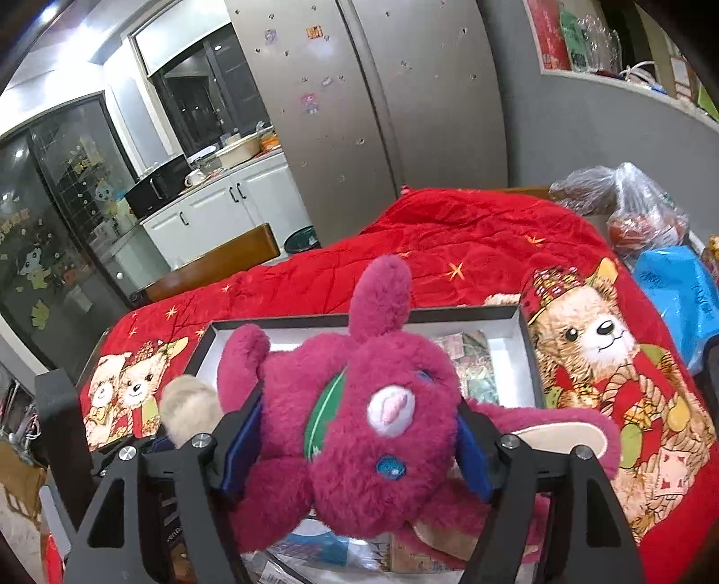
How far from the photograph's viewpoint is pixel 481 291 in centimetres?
25.5

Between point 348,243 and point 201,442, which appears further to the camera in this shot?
point 348,243

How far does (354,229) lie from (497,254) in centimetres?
99.3

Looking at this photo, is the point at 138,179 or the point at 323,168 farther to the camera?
the point at 138,179

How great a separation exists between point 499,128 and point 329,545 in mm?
1260

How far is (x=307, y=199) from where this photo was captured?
110.4 centimetres

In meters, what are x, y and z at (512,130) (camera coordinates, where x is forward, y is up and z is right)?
(0.820, 0.740, 0.656)

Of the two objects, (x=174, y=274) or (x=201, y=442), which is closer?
(x=201, y=442)

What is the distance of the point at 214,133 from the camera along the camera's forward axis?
156.9 centimetres

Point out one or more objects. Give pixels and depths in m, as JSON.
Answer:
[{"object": "magenta plush toy", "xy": [360, 418], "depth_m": 0.087}]

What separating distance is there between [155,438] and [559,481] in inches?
10.39

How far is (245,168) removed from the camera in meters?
1.356

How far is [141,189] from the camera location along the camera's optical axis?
4.416 ft

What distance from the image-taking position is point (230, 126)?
60.96 inches

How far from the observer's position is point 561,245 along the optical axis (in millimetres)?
254

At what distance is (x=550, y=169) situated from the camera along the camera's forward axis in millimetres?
695

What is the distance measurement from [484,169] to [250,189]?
1259 mm

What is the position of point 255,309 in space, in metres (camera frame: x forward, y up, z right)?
(0.343, 0.001, -0.128)
